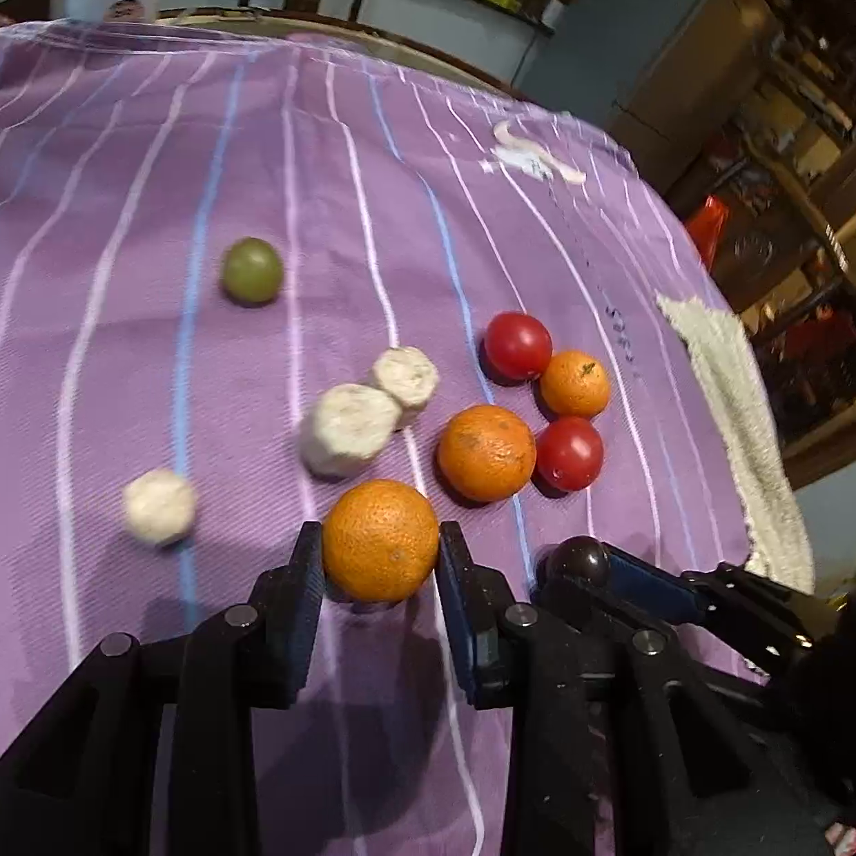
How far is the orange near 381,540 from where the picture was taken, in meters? 0.108 meters.
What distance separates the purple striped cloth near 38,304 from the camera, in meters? 0.130 meters.
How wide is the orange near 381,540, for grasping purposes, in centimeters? 3.2 centimeters.
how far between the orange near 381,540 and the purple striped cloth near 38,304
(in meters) 0.168 meters.
